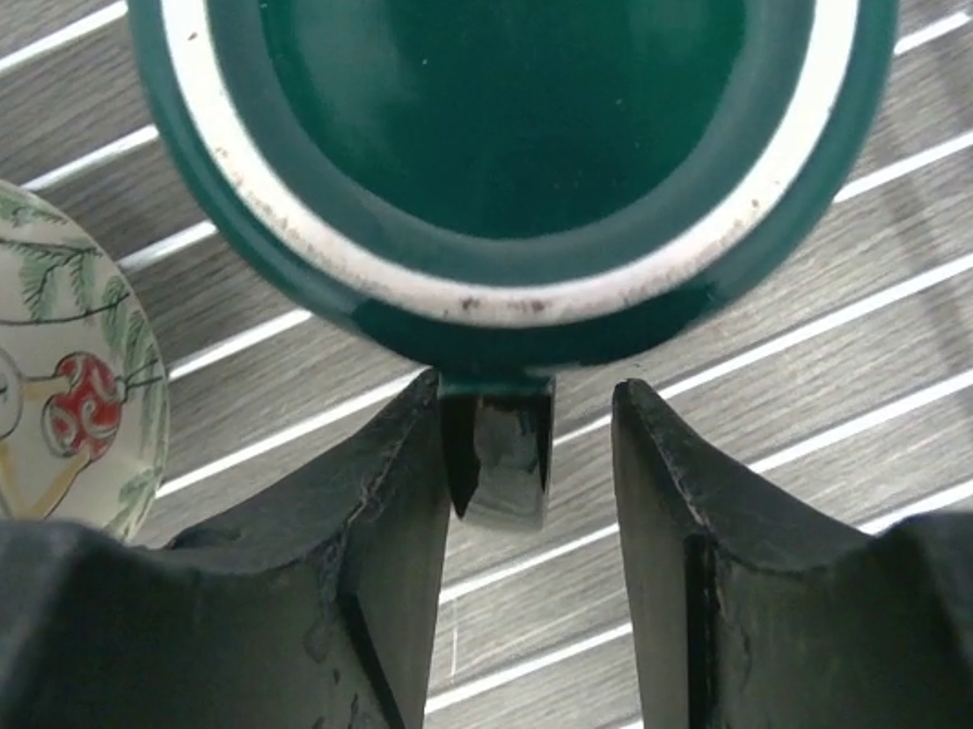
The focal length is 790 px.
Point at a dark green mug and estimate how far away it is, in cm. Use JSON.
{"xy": [514, 63], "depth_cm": 10.6}
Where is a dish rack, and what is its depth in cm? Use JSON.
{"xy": [860, 359], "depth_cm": 21.2}
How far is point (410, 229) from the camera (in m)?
0.10
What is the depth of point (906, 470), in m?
0.22
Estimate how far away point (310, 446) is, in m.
0.22
